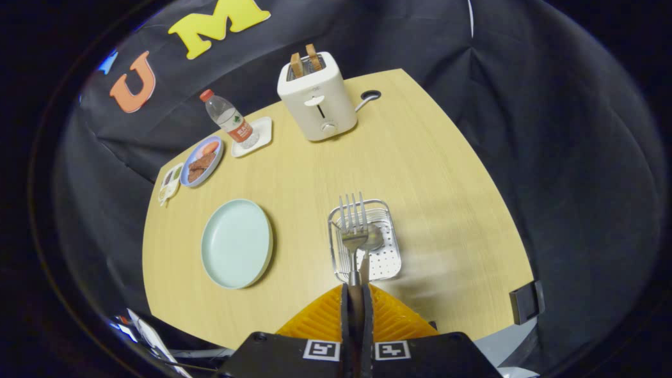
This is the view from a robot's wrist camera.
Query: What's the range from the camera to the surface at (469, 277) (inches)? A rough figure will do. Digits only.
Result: 9
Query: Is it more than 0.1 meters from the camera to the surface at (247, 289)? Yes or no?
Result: Yes
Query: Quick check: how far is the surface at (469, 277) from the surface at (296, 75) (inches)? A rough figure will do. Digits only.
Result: 21
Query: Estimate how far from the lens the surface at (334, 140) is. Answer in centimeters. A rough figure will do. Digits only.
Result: 47
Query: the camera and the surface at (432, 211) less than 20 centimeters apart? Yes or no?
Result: No
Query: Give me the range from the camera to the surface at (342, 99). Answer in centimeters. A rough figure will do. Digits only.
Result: 38
